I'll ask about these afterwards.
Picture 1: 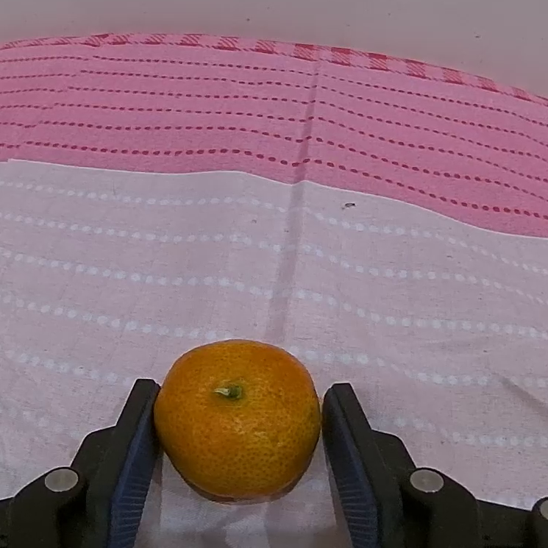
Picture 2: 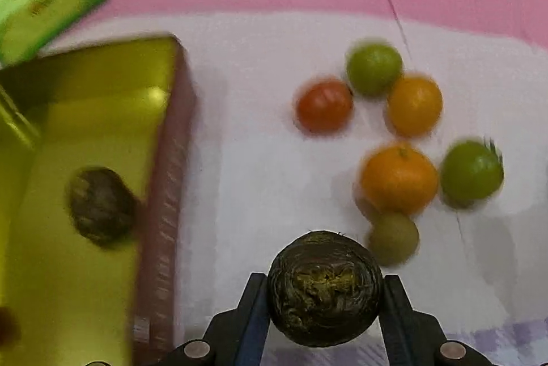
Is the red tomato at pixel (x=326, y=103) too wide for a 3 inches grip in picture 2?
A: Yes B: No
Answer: B
